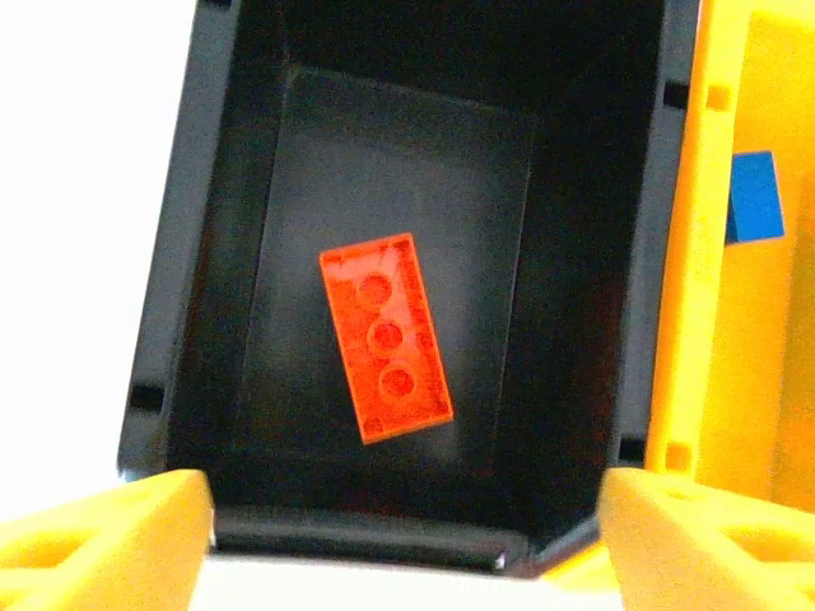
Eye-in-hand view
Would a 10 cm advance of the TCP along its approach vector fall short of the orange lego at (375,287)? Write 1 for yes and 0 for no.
0
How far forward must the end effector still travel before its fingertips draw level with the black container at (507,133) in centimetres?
13.9
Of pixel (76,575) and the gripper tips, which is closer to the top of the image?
the gripper tips
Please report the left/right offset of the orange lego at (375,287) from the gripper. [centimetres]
left by 0.9
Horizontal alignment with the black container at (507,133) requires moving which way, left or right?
right
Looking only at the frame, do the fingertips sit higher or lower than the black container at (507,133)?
lower
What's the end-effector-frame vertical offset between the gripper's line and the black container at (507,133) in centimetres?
up by 4.8
